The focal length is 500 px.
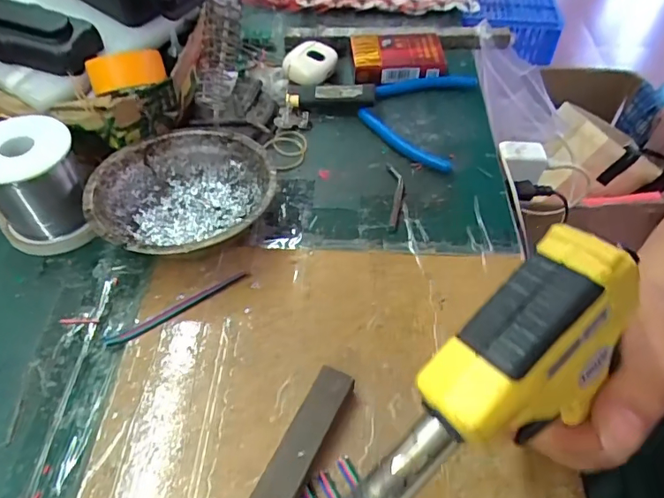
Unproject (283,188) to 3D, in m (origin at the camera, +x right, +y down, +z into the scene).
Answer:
(-0.038, -0.048, 0.398)

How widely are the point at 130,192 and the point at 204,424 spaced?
0.188 metres

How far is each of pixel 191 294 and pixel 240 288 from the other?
0.107 ft

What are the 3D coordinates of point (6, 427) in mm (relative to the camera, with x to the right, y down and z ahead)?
(-182, 100, 278)

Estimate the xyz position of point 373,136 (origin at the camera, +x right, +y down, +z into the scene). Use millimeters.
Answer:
(37, -99, 438)

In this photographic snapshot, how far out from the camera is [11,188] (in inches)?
12.88

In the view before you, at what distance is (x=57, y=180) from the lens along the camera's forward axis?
1.139 ft

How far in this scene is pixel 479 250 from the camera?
1.193 ft

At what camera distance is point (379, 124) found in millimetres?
436

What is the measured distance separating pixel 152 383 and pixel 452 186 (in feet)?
0.872

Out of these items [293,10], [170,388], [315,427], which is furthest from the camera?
[293,10]

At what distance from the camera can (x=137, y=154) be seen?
37.6 cm

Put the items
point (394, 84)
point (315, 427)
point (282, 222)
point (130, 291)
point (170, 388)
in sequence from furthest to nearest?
point (394, 84), point (282, 222), point (130, 291), point (170, 388), point (315, 427)

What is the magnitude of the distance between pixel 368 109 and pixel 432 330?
22.2cm

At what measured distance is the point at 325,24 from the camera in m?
0.540

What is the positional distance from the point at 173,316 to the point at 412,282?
161 mm

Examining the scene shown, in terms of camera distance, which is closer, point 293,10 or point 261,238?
point 261,238

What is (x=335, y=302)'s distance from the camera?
0.330 meters

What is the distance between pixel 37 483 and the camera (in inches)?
10.25

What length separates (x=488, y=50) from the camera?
0.542 metres

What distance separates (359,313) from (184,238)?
13.5 cm

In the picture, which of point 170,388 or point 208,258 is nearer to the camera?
point 170,388
